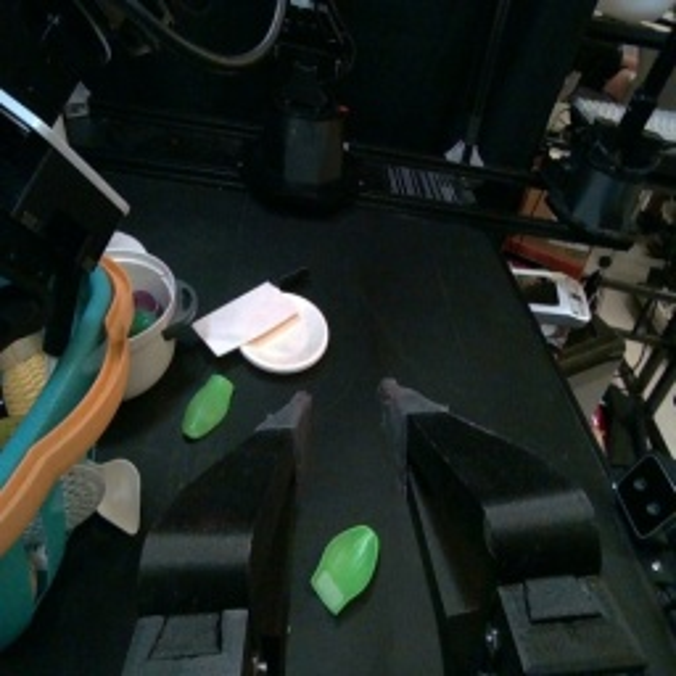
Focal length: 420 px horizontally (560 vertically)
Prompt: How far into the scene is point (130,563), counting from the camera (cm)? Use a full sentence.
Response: Point (130,563) lies at roughly 29.6 cm from the camera.

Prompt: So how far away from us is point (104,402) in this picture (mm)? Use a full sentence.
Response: Point (104,402) lies at roughly 218 mm from the camera.

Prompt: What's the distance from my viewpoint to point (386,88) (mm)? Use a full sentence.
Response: From the viewpoint of this photo, point (386,88) is 771 mm away.

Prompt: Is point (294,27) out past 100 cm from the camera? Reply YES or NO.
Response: NO.

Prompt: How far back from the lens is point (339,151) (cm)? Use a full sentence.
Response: Point (339,151) sits 63.9 cm from the camera.

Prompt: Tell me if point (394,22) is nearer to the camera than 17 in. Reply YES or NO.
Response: NO.

